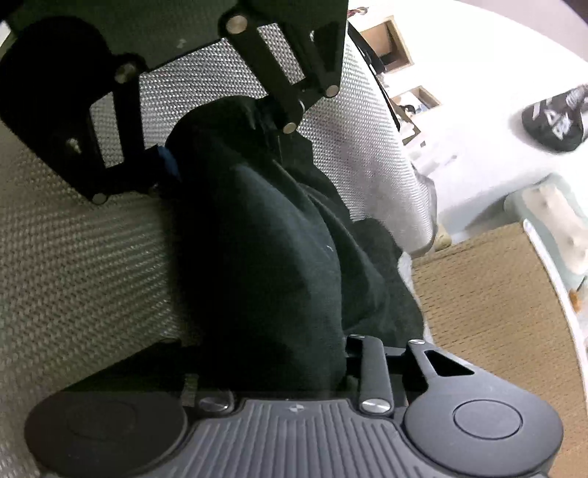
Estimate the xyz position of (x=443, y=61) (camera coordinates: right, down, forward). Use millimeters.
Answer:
(1815, -2441, 2340)

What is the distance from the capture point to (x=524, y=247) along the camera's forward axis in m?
0.43

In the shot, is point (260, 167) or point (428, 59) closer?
point (260, 167)

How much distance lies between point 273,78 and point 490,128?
81.4 cm

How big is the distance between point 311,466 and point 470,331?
52.5cm

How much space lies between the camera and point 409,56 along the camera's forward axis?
2.62m

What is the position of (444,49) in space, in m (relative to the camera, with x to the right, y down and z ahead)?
(1.748, -2.477, 2.141)

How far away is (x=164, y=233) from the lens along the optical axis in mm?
116

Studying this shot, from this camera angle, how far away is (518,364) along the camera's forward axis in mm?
357

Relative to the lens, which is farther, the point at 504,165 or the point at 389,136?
the point at 504,165

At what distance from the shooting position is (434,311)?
47.9 cm

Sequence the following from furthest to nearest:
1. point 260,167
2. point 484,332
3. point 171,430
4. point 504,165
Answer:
1. point 504,165
2. point 484,332
3. point 260,167
4. point 171,430

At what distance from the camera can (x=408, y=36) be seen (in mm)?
2339

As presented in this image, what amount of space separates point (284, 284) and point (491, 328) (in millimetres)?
515

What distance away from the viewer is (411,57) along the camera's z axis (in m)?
2.64

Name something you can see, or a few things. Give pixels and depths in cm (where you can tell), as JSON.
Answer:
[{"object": "garment", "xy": [257, 257], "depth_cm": 9.0}, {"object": "black shoe", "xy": [555, 121]}]

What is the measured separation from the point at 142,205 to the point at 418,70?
3.99m

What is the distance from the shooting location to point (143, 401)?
0.162ft
